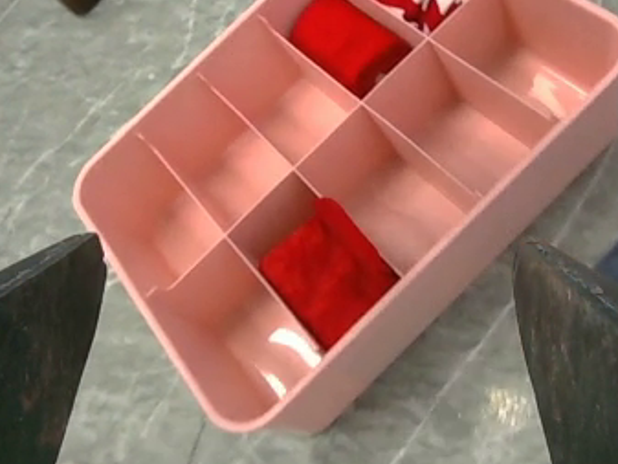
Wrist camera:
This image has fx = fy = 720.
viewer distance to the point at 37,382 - 123 millimeters
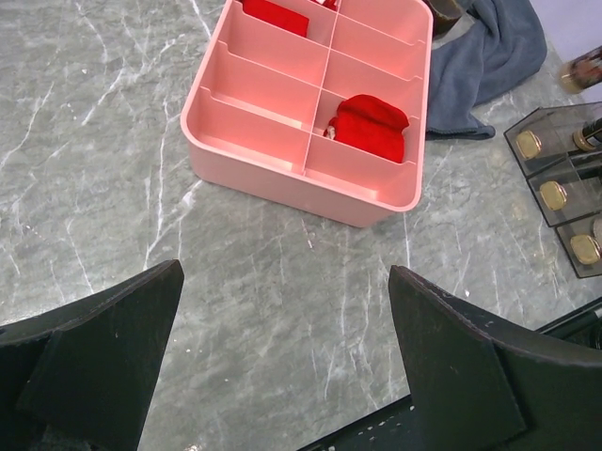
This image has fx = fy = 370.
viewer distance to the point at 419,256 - 441 millimeters
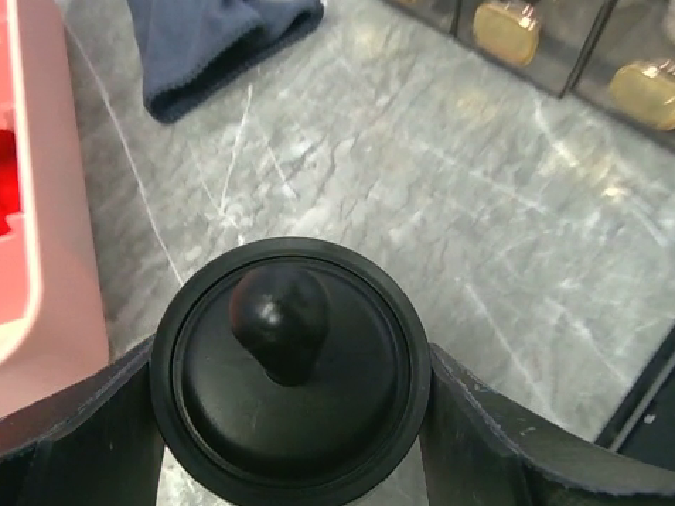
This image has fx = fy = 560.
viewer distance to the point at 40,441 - 74 millimeters
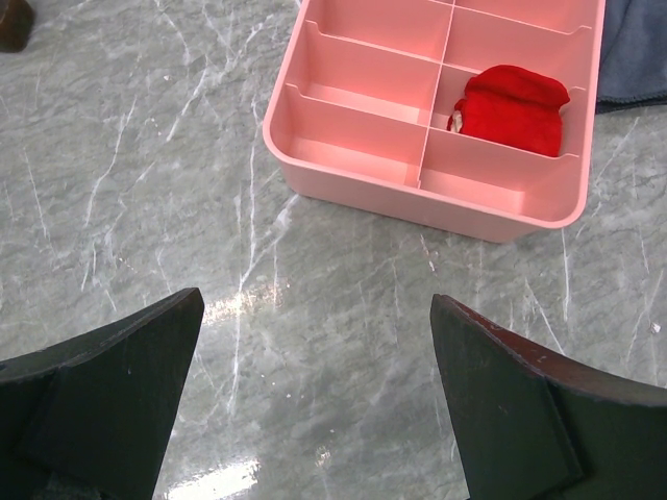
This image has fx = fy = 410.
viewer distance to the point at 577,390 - 63 millimeters
